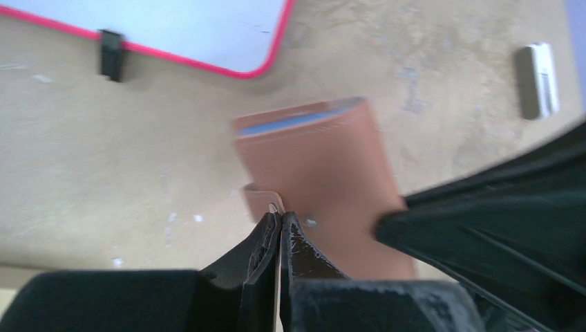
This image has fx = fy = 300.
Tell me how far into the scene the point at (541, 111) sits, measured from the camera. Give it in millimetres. Approximately 406 mm.
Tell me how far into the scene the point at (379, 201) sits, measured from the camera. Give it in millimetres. Approximately 132 mm.
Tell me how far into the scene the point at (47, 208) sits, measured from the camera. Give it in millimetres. Approximately 221 mm.
